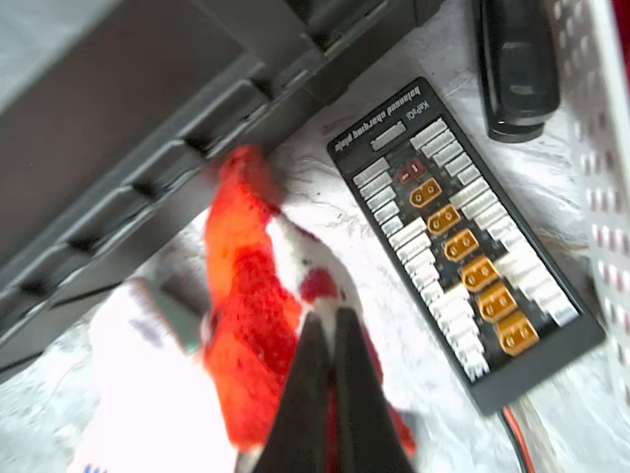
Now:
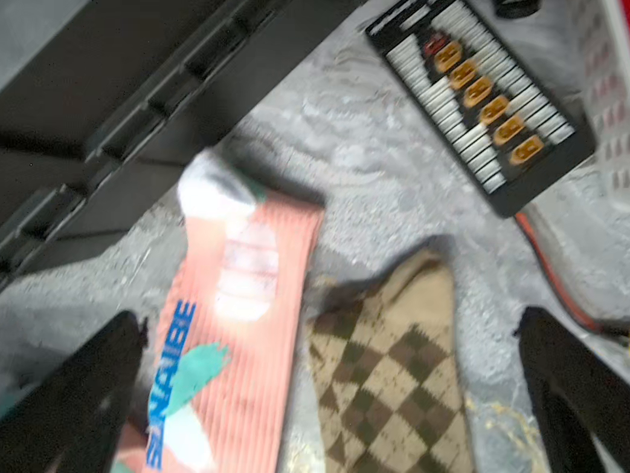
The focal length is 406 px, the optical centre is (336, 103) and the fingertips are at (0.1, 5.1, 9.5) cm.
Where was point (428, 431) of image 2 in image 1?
out of view
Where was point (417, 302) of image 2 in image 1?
out of view
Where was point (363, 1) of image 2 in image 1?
[329, 101]
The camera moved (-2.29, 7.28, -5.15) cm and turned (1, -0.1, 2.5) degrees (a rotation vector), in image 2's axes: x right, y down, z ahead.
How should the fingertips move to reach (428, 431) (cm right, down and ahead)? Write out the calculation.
Match in image 1: out of view, so can't triangulate
Depth by eye ≈ 23.0 cm
Right of the camera ≈ 5.3 cm
Down from the camera ≈ 17.3 cm
From the fingertips = (right, down, depth) − fingertips = (5.3, 17.3, 23.0) − (0.1, 5.1, 9.5) = (5.2, 12.2, 13.5) cm
Would the fingertips close on that exact spot? no
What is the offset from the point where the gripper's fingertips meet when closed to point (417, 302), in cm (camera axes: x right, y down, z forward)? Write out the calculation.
Match in image 1: out of view, so can't triangulate
Depth by eye ≈ 23.5 cm
Right of the camera ≈ 4.7 cm
Down from the camera ≈ 10.7 cm
From the fingertips = (right, down, depth) − fingertips = (4.7, 10.7, 23.5) − (0.1, 5.1, 9.5) = (4.6, 5.6, 14.0) cm
Would the fingertips close on that exact spot? no
